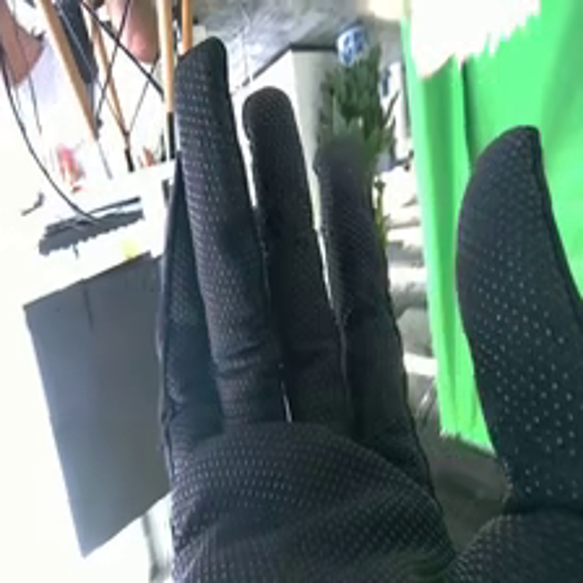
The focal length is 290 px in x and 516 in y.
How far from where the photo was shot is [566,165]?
1.108m

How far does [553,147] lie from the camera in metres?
1.121

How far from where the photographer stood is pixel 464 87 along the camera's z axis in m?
1.294

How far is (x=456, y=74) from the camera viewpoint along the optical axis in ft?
4.235

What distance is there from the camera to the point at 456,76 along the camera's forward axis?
4.239 ft
